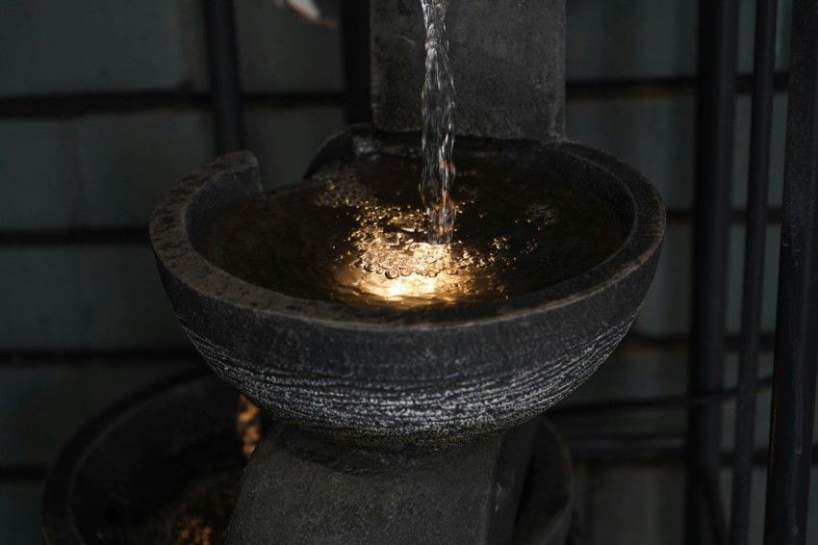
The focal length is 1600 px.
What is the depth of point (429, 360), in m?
0.833
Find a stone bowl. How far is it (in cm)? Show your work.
Pixel: (408, 348)
Edge pixels: (181, 321), (639, 305)
Apparent span = √((639 − 181)² + (321 − 305)²) = 458 px
True span ≈ 24.7 cm
Depth = focal length × true span / apparent span = 1600 × 24.7 / 458 = 86.3 cm
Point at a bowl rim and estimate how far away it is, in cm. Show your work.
Pixel: (396, 318)
Edge pixels: (157, 260), (657, 248)
Apparent span = √((657 − 157)² + (260 − 248)²) = 500 px
True span ≈ 27.7 cm
Depth = focal length × true span / apparent span = 1600 × 27.7 / 500 = 88.6 cm
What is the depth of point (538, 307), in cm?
83.9
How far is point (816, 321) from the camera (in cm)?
96.1
